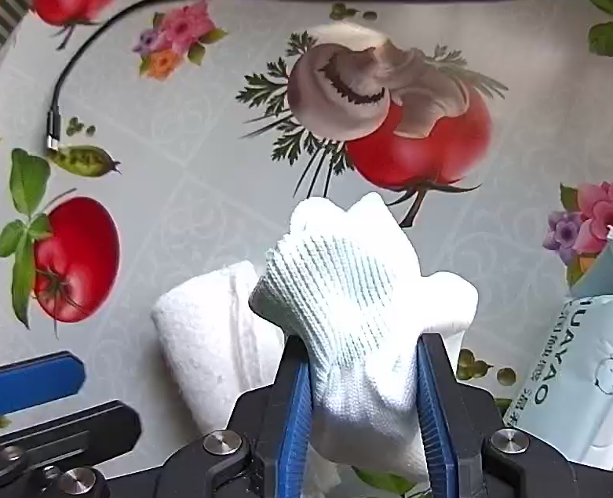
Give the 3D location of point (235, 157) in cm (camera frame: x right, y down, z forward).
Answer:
(-3.4, -4.3, 22.6)

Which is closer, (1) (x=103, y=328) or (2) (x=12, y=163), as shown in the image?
(1) (x=103, y=328)

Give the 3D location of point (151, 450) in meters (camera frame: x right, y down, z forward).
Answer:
(-0.075, 0.095, 0.206)

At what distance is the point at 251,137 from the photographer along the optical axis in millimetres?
226

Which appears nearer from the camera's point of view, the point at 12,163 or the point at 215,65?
the point at 215,65

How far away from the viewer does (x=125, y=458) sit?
20.8 cm

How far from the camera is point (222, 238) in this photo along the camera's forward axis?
8.59 inches

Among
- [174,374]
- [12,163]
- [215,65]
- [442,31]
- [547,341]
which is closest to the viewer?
[547,341]

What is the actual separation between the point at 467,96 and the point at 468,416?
161mm

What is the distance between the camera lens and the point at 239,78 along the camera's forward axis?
0.236 meters

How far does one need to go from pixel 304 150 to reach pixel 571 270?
5.05 inches

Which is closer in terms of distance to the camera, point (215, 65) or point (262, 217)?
point (262, 217)

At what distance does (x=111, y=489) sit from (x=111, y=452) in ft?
0.263

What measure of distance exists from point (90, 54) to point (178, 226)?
142 millimetres

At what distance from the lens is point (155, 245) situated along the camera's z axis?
22.7 centimetres

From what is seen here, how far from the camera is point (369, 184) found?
0.674 feet

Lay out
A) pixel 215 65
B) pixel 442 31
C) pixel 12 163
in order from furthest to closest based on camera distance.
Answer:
pixel 12 163 > pixel 215 65 > pixel 442 31

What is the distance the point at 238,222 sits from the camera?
218 millimetres

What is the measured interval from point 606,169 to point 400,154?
3.68 inches

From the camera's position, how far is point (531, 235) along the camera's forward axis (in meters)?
0.183

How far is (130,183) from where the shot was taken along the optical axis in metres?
0.239

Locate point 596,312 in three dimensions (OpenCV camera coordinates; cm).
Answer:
(8.7, 2.1, 12.7)

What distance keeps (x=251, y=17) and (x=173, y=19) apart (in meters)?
0.052
